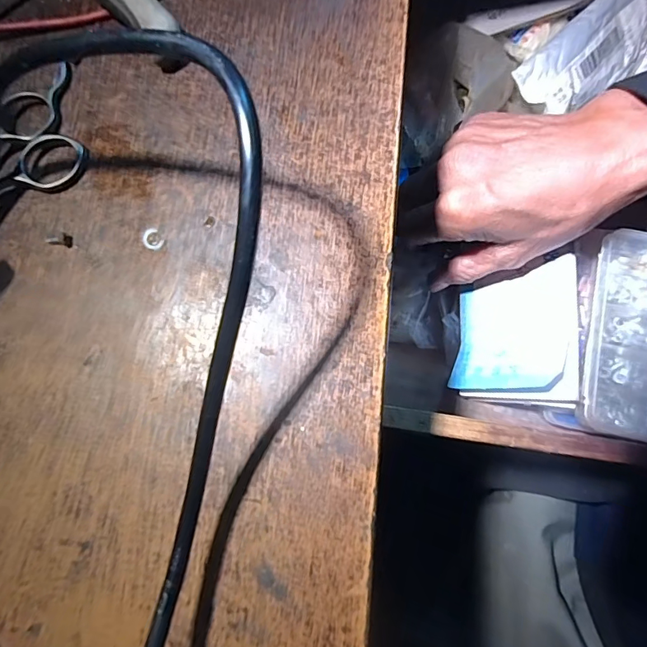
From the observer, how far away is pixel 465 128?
0.254 meters

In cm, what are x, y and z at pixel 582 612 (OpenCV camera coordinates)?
(21.9, 24.5, 36.6)

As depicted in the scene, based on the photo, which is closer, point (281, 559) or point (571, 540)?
point (281, 559)

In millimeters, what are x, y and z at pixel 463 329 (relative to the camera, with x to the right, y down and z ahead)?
(101, 4, 312)

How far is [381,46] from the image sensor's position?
0.192 meters

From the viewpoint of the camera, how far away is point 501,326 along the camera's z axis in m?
0.291

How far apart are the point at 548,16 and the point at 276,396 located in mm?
346

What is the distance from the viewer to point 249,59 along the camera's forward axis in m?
0.194

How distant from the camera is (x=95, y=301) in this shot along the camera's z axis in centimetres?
17.6

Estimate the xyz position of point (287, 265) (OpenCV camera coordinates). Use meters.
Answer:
(-0.014, -0.024, 0.176)

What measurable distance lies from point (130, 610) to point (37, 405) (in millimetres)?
83

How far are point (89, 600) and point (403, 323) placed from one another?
0.778 ft

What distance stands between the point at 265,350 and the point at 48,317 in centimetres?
9.0

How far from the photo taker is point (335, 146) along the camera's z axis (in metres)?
0.184

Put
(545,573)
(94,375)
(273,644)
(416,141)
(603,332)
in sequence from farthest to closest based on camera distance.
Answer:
(545,573) → (416,141) → (603,332) → (94,375) → (273,644)

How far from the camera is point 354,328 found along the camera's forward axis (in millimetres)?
169

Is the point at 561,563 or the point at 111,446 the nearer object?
the point at 111,446

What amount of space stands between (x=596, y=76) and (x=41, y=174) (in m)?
0.343

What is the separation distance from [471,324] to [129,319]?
0.227 meters

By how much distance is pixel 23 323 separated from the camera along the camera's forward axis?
176 mm

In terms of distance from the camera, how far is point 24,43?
20.4cm

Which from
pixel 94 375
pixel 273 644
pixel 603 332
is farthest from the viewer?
pixel 603 332

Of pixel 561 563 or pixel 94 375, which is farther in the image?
pixel 561 563
